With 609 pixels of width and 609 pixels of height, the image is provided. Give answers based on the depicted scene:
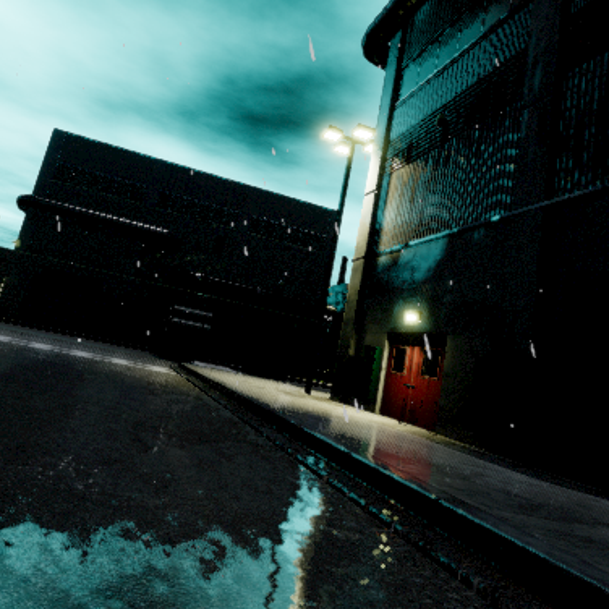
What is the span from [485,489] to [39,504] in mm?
4413

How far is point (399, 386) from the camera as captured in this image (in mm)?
14872

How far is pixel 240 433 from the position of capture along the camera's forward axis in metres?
7.94

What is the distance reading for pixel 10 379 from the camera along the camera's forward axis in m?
8.21

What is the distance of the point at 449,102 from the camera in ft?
49.4

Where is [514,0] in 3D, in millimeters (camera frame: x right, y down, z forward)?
(5583, -8118, 13209)

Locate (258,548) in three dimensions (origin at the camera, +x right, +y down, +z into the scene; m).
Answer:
(-0.29, 1.46, 3.37)

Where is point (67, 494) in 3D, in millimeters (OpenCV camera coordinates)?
(-1567, 1227, 3508)

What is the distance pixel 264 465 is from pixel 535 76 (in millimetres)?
10395

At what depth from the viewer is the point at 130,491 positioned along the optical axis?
3894mm

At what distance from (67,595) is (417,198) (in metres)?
14.9

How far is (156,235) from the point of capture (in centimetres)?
3976

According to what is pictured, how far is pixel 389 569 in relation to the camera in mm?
3549

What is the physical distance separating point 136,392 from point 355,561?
7.61 meters

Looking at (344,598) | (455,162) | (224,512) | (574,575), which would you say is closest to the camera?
(344,598)

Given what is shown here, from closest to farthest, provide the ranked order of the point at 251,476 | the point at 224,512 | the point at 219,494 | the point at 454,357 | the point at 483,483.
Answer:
the point at 224,512 → the point at 219,494 → the point at 251,476 → the point at 483,483 → the point at 454,357

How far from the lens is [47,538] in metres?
2.78

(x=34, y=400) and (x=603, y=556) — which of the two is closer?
(x=603, y=556)

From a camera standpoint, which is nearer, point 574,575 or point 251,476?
point 574,575

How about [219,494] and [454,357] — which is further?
[454,357]

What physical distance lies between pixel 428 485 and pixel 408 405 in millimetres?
9216

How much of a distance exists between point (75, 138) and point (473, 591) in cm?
4302

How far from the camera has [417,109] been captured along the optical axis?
17.0 m
